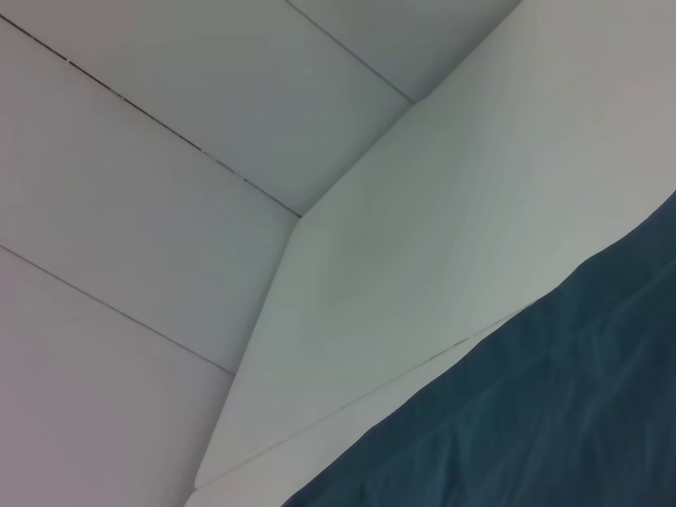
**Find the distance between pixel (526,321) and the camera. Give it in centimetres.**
Somewhere near 47.0 centimetres.

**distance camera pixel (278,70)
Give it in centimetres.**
108.9 centimetres.

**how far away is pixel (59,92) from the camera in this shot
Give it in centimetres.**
Close to 113.8 centimetres.

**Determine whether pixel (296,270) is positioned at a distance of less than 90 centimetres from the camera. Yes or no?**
No

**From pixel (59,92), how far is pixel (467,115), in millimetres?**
Straight line: 734 millimetres.

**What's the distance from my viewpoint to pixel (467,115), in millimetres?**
Somewhere near 838 millimetres.

